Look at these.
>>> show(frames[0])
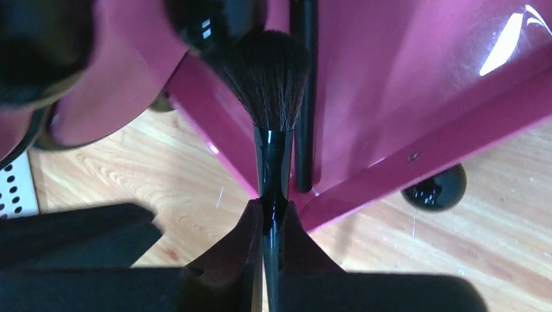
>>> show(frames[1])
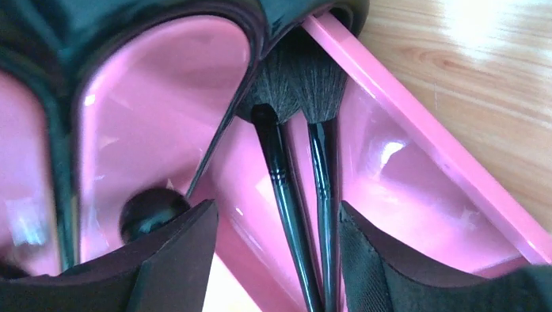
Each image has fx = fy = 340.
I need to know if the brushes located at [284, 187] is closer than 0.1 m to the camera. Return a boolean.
False

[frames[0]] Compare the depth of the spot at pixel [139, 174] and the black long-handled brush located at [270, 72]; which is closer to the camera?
The black long-handled brush located at [270, 72]

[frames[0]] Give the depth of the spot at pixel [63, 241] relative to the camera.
0.091 m

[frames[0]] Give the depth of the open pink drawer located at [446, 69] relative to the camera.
0.158 m

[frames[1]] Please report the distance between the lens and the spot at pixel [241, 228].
0.243 m

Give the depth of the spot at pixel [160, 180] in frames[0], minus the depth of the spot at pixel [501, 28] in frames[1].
0.183 m

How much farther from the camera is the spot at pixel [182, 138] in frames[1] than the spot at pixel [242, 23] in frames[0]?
0.027 m

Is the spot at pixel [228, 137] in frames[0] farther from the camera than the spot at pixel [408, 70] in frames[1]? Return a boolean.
True

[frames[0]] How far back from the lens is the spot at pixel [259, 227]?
0.108 m

